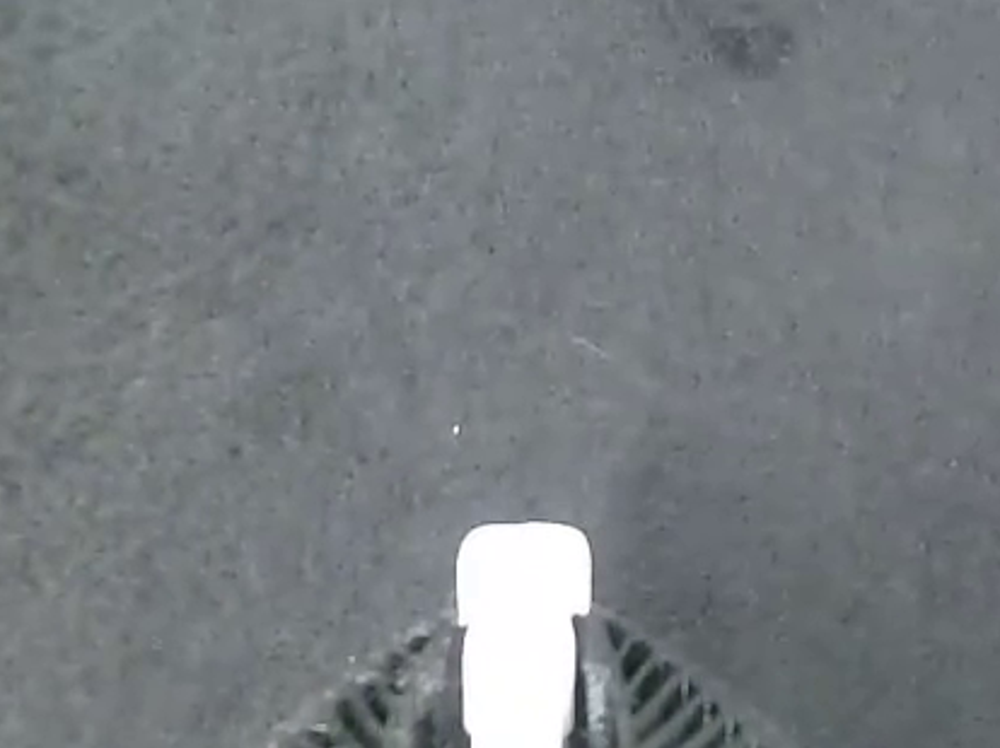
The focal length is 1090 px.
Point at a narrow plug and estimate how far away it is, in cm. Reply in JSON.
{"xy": [520, 580], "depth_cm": 12.7}
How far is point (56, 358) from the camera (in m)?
0.161
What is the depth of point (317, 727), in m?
0.105
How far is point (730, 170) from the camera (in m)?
0.172
